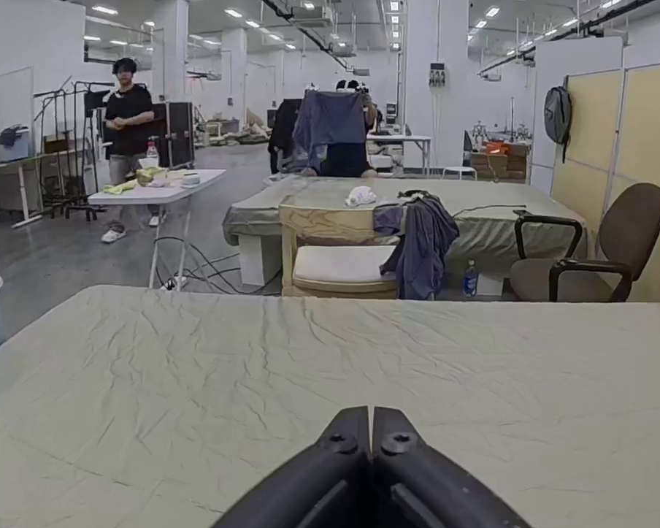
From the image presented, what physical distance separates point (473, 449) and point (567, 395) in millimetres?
256

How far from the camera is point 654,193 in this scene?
120.5cm

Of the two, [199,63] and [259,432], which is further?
[199,63]

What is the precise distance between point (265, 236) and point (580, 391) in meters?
1.90

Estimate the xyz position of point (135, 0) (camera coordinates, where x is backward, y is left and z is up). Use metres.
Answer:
(-6.330, 3.881, 4.883)

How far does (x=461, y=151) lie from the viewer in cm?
611.4

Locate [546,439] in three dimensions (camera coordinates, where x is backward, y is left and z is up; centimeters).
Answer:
(-61.0, -36.3, -31.1)

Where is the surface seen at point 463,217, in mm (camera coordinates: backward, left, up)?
(-2010, -672, 234)

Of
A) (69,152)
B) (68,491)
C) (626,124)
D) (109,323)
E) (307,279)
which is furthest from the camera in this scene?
(69,152)

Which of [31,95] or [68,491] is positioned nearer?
[68,491]

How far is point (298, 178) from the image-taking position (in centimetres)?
318.3

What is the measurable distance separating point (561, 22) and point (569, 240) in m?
7.29

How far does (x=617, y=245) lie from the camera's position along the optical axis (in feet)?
4.36

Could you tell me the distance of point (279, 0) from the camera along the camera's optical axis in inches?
273.57

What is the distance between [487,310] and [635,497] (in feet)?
2.19

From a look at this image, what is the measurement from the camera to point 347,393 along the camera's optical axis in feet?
2.55

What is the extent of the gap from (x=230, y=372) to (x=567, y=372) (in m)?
0.72

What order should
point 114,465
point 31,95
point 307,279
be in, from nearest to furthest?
point 114,465 → point 307,279 → point 31,95

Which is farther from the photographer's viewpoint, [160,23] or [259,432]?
[160,23]

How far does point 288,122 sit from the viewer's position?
431.0 centimetres

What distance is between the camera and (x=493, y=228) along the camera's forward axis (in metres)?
1.97

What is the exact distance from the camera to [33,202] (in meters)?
4.22

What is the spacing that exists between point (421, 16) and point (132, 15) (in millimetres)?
5537
